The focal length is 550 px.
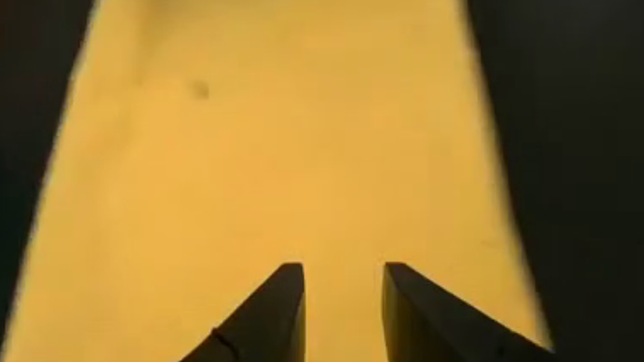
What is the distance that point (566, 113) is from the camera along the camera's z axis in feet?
0.857

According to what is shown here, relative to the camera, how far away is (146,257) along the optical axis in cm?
23.7

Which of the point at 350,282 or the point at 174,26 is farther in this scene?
the point at 174,26

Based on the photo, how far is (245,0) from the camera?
0.317 meters

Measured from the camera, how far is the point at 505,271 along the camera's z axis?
22.2cm

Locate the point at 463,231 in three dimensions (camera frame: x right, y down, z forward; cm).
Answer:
(5.8, 2.1, 23.2)

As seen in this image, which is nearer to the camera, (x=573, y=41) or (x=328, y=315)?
(x=328, y=315)

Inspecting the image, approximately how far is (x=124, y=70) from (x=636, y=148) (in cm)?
25.6

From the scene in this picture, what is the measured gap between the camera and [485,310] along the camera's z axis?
214 mm

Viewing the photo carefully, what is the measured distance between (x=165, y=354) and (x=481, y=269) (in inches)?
5.16

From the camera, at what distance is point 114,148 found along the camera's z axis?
271mm

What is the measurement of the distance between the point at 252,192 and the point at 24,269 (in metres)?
0.109

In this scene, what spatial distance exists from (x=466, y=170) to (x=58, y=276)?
18.7 centimetres

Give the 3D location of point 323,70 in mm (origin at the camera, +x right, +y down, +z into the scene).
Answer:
(0, -57, 285)

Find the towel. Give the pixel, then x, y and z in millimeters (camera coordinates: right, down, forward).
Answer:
(272, 121), at (-25, -29, 271)

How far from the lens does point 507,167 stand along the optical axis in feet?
0.814

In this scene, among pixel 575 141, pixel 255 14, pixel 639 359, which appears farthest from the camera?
pixel 255 14

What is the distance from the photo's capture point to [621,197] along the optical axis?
0.236 metres
